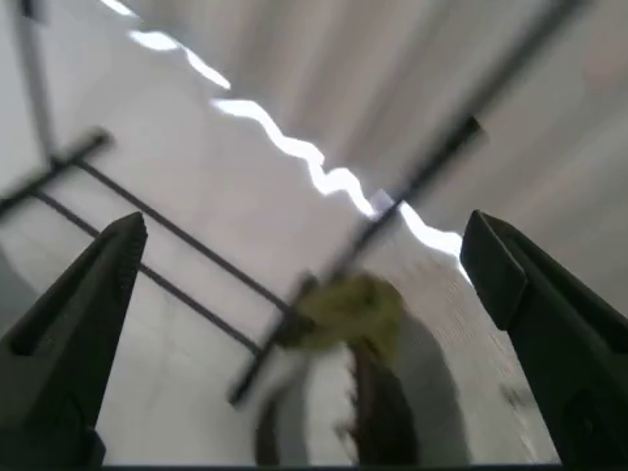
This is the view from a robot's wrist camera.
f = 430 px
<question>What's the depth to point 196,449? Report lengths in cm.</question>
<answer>Approx. 86.4 centimetres</answer>
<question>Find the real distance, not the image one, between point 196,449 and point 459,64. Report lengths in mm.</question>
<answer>Approx. 1089 millimetres</answer>
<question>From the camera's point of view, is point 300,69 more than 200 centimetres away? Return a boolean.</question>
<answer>False</answer>
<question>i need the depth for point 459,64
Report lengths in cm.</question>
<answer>Approx. 108.1 centimetres</answer>
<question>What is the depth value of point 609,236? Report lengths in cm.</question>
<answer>Approx. 121.2 centimetres</answer>
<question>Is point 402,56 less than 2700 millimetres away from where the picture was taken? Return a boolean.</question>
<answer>True</answer>
